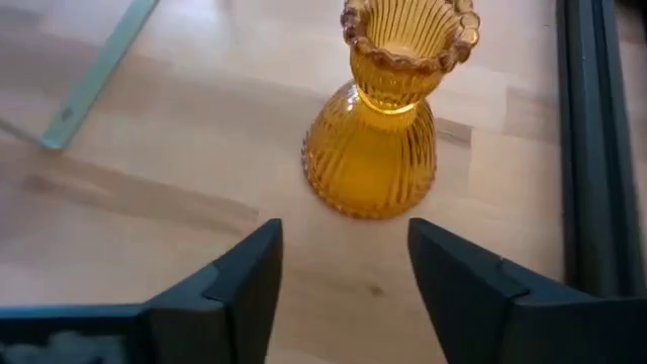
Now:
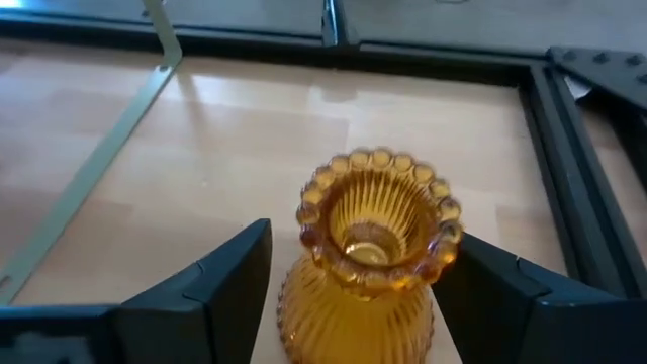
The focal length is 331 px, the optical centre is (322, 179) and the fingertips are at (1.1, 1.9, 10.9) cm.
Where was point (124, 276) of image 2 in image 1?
[175, 124]
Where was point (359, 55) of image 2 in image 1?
out of view
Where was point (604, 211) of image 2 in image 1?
[608, 98]
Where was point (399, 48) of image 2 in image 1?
out of view
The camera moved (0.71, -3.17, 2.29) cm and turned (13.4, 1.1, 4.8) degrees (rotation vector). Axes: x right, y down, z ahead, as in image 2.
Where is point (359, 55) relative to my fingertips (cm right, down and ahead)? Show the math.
Match in image 1: out of view, so can't triangulate
Depth by eye ≈ 24.5 cm
Right of the camera = (x − centre x) × depth / focal length = (359 − 322) × 24.5 / 331 = 2.7 cm
Down from the camera = (y − centre y) × depth / focal length = (55 − 179) × 24.5 / 331 = -9.2 cm
Offset = (right, down, depth) − fingertips = (2.7, -9.2, 24.5) − (1.1, 1.9, 10.9) = (1.6, -11.1, 13.6) cm
Would closing now pinch that exact spot? no
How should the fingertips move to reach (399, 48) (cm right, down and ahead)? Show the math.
Match in image 1: out of view, so can't triangulate
Depth by eye ≈ 24.4 cm
Right of the camera = (x − centre x) × depth / focal length = (399 − 322) × 24.4 / 331 = 5.7 cm
Down from the camera = (y − centre y) × depth / focal length = (48 − 179) × 24.4 / 331 = -9.7 cm
Offset = (right, down, depth) − fingertips = (5.7, -9.7, 24.4) − (1.1, 1.9, 10.9) = (4.6, -11.6, 13.5) cm
Would closing now pinch that exact spot? no
